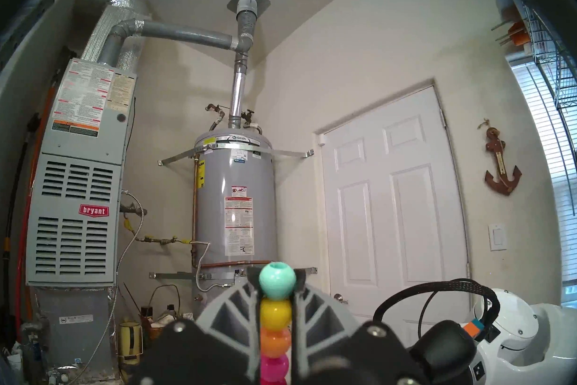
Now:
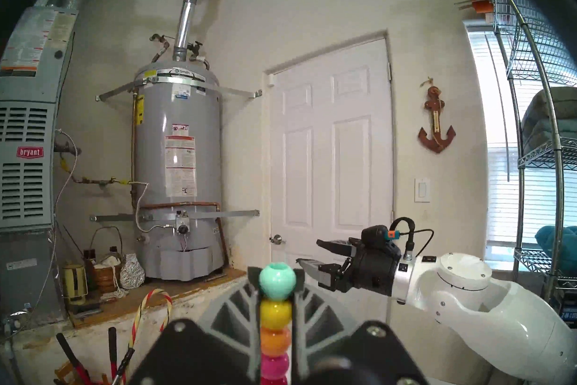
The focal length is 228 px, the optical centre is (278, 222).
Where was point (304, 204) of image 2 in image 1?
[366, 259]
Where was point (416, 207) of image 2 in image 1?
[493, 256]
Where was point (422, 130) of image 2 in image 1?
[488, 173]
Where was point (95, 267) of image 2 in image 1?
[152, 326]
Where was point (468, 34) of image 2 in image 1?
[512, 68]
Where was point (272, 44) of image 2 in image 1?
[320, 106]
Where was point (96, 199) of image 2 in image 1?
[156, 258]
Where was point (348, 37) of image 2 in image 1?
[395, 89]
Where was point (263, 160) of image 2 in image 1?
[319, 216]
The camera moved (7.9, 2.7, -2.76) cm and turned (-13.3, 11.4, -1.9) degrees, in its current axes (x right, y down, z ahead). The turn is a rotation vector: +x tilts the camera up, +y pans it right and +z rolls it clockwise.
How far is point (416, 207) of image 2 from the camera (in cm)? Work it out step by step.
Same point in image 1: (493, 256)
Lens distortion: too large to triangulate
Depth by eye: about 104.3 cm
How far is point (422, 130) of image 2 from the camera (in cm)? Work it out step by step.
Same point in image 1: (488, 173)
Lens distortion: too large to triangulate
Depth by eye: about 98.9 cm
